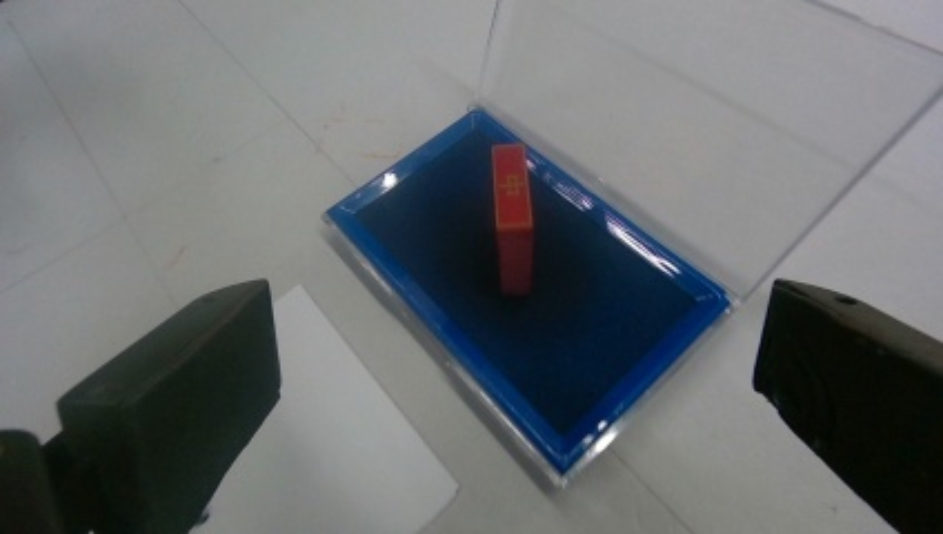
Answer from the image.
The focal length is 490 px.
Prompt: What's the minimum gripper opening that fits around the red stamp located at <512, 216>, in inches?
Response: 0.4in

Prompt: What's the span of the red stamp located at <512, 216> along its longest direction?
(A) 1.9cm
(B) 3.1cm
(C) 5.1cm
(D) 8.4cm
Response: (C) 5.1cm

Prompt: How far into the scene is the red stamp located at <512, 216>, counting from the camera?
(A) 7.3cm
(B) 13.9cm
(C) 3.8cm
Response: (B) 13.9cm

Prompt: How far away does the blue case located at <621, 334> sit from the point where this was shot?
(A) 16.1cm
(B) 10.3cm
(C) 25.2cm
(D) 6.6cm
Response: (A) 16.1cm

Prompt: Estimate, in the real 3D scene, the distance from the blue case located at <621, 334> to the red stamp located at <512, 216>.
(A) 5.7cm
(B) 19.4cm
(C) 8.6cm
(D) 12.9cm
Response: (A) 5.7cm

